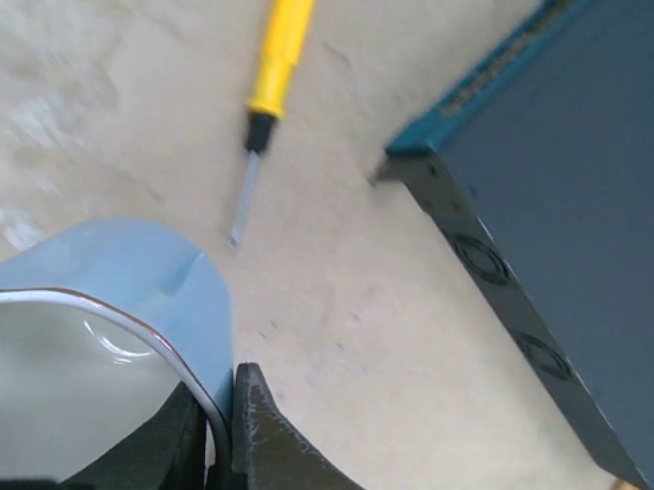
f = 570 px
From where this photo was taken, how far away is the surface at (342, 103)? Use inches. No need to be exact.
12 in.

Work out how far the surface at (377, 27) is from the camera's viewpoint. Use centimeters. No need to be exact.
31 cm.

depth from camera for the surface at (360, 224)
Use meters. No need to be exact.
0.32 m.

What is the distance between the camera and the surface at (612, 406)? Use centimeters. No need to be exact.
36 cm.

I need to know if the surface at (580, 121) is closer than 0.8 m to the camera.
Yep.

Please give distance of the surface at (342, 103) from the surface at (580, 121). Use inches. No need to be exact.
5 in.

